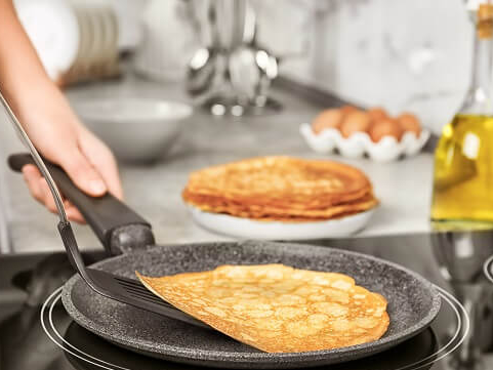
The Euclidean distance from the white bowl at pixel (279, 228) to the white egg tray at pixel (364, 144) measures 18.2 inches.
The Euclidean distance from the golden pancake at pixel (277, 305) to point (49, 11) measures 51.6 inches.
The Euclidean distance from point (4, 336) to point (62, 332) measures 1.5 inches.
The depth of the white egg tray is 61.0 inches.
